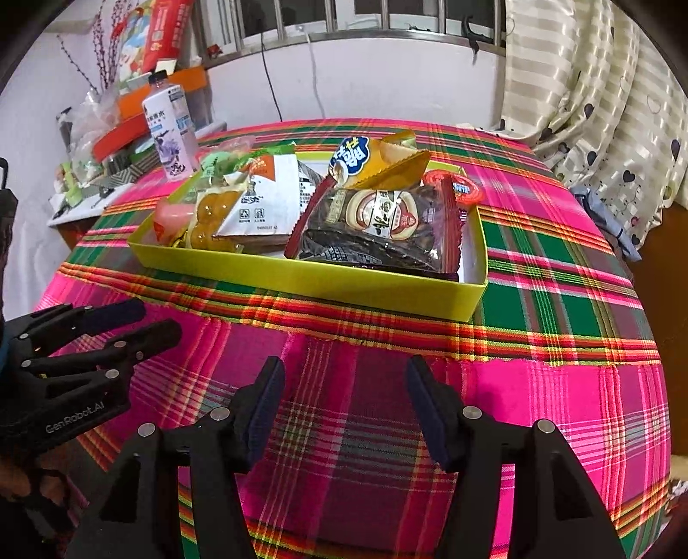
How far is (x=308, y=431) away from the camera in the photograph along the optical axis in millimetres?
114

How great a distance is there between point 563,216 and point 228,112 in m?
0.893

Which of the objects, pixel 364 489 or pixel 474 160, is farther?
pixel 474 160

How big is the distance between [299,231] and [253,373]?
83 millimetres

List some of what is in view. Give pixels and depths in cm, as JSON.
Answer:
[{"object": "white drink bottle", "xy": [170, 129], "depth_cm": 25.9}, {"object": "yellow chip bag", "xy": [383, 164], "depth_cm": 16.3}, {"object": "round label", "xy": [379, 228], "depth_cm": 13.9}, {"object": "yellow-green box", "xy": [310, 280], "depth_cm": 14.9}]

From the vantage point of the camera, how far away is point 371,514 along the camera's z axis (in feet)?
0.283

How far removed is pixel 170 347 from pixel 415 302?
148 millimetres

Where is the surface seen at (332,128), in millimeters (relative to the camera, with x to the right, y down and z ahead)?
(-20, -293, 409)

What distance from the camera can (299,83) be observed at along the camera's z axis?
55.2cm

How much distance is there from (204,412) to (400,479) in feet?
0.349

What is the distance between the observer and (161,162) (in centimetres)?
29.5

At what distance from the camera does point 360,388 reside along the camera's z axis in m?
0.126

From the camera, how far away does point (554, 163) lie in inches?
18.87

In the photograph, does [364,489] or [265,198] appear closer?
[364,489]

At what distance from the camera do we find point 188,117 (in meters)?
0.275

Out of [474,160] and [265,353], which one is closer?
[265,353]

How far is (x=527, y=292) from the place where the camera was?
0.156 metres

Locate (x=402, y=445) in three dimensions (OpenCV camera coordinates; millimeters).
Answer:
(27, 72, 107)
